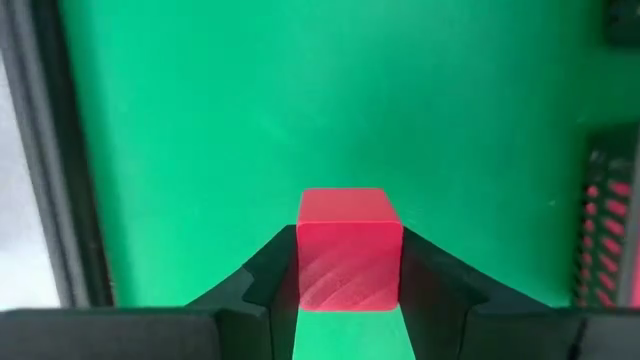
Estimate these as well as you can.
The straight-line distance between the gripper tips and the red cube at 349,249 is 0.9 in.
